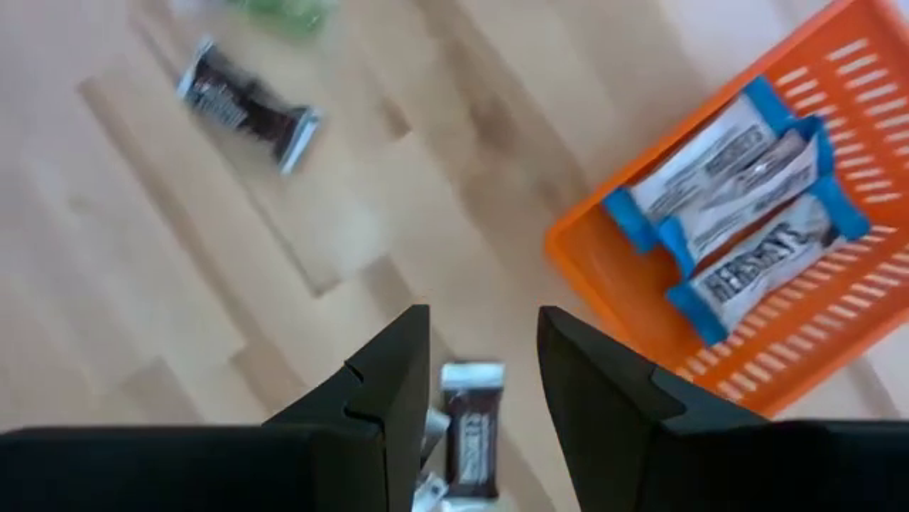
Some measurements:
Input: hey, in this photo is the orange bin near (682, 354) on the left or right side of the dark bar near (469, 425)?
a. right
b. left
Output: a.
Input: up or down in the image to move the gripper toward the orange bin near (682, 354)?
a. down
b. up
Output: a.
